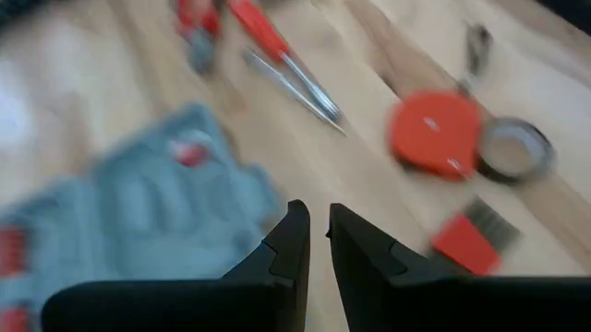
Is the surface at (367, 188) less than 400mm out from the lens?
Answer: yep
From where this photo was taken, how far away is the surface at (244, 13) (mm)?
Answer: 293
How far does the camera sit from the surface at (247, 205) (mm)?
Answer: 208
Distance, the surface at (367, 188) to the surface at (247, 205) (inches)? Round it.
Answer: 3
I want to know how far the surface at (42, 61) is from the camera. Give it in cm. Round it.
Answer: 37
